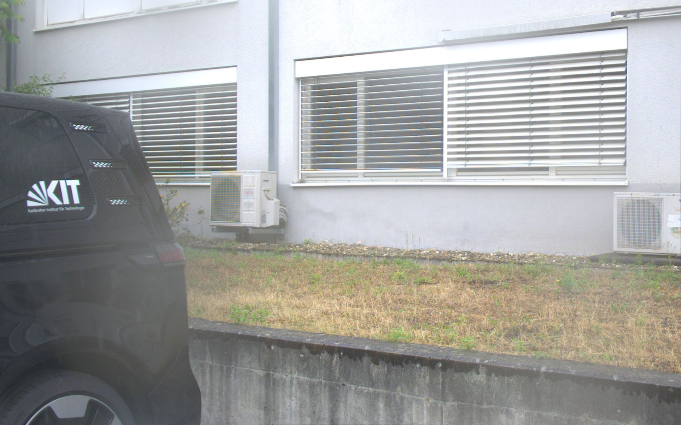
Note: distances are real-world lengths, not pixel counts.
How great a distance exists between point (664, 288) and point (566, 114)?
2.90 m

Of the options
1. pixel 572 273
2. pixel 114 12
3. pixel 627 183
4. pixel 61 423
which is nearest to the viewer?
pixel 61 423

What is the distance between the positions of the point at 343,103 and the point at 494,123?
3.73 metres

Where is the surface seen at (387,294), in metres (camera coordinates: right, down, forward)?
(0.36, 0.64, 8.94)

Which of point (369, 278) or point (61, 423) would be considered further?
point (369, 278)

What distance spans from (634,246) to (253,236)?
207 inches

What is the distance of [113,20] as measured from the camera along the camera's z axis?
16629 millimetres

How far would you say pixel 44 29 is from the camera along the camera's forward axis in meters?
17.5

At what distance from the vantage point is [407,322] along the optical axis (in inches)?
282

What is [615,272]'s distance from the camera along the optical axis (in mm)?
10118

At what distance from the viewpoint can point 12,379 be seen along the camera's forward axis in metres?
4.49

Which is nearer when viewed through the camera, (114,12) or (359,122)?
(359,122)

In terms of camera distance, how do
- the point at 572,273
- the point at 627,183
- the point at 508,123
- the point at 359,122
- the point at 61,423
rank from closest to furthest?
the point at 61,423 → the point at 572,273 → the point at 627,183 → the point at 508,123 → the point at 359,122

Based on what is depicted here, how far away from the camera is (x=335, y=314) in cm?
757

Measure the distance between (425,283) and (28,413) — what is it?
18.1 feet

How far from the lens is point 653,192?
1089 centimetres

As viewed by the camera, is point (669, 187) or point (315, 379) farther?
point (669, 187)

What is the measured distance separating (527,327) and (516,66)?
5.54 meters

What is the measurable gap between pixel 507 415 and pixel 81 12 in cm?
1324

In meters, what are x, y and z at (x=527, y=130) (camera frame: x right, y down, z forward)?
(1.85, -0.75, 11.85)

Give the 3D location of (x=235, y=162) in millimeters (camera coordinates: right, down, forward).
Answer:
(-1456, -647, 17236)

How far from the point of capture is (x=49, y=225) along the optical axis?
16.1 ft

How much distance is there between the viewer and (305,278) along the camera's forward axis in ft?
34.7
